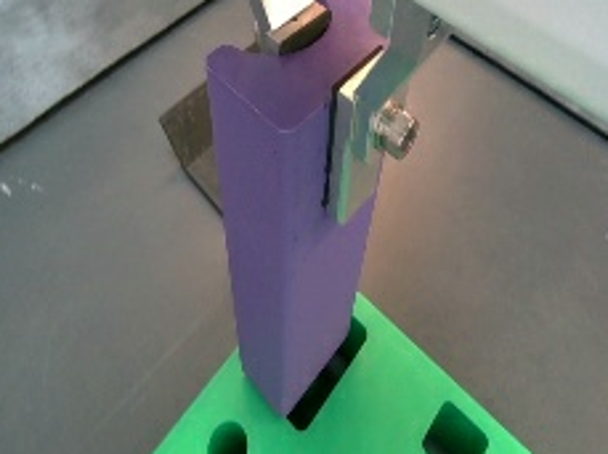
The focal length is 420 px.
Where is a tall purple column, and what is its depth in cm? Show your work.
Location: (296, 272)
Opposite edges: (277, 410), (294, 54)
Apparent size = sqrt((294 - 277)^2 + (410 - 54)^2) = 356 px
Actual size ≈ 14.2 cm
Depth = focal length * actual size / apparent size = 420 * 14.2 / 356 = 16.8 cm
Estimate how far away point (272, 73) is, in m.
0.12
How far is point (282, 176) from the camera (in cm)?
12.1
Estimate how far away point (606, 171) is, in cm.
35.9
